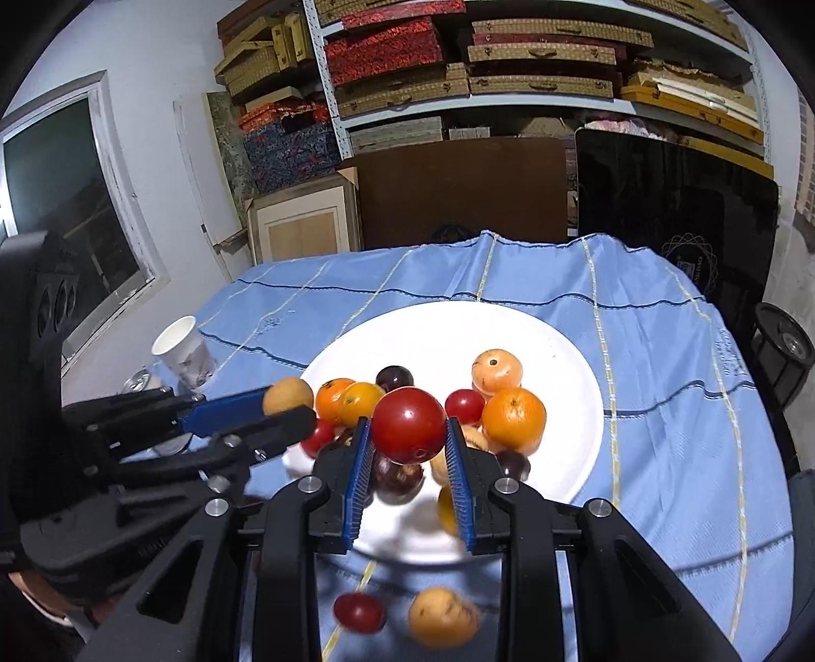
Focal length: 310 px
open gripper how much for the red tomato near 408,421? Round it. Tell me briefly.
Probably around 3cm.
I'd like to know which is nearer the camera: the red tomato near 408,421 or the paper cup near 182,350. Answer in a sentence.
The red tomato is closest.
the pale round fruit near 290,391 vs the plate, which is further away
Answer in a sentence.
That's the plate.
